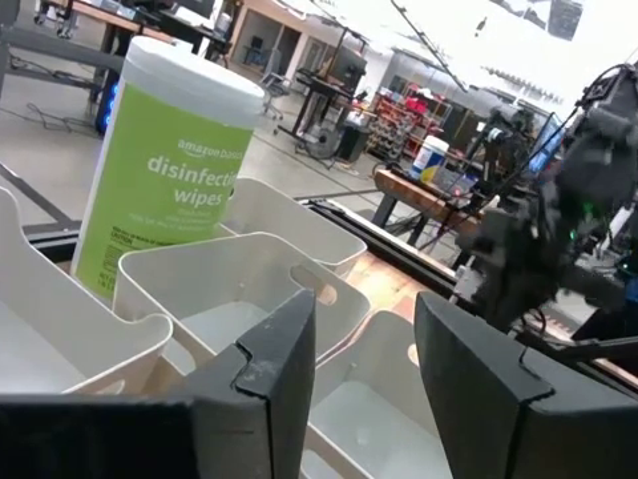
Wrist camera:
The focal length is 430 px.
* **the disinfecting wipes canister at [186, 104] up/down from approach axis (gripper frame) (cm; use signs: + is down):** -4.4
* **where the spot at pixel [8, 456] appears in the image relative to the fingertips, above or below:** below
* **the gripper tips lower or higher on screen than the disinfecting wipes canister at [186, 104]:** lower
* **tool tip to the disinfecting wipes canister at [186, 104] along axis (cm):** 21.4
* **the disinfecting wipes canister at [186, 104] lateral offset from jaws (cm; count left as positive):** +11.0
